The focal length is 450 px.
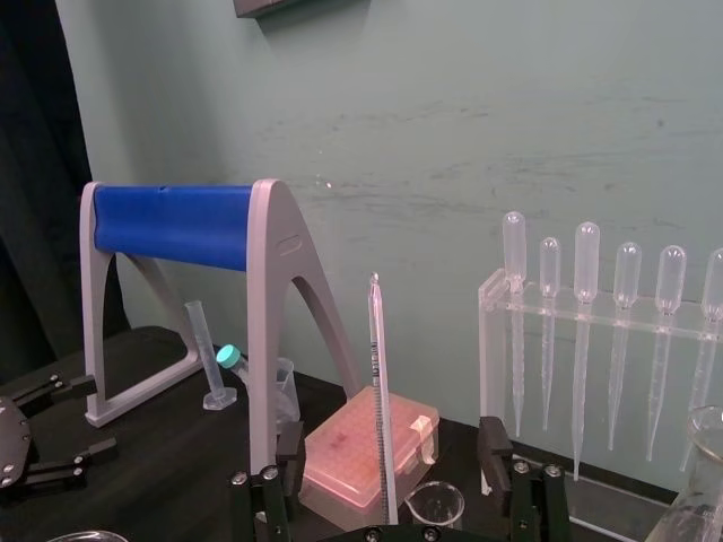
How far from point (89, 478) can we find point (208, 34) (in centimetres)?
76.9

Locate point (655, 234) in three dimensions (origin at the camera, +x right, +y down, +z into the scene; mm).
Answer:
(345, -52, 524)

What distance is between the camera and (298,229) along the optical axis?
36.5 cm

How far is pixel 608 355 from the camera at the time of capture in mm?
577

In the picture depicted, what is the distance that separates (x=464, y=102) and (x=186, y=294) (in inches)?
35.66

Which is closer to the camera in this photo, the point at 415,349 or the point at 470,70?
the point at 470,70

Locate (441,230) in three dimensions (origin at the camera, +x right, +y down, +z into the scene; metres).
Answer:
(0.117, -0.074, 0.696)

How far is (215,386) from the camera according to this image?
1.784 feet

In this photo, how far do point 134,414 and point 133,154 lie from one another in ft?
2.712

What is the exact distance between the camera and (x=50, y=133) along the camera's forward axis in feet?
2.587

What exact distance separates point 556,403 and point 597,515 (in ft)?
0.995

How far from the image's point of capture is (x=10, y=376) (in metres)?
0.862

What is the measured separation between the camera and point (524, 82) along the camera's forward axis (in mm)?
551

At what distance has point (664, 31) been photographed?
457mm

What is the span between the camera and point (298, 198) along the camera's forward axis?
85.1 cm

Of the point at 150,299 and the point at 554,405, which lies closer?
the point at 554,405

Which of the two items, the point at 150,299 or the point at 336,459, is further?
the point at 150,299
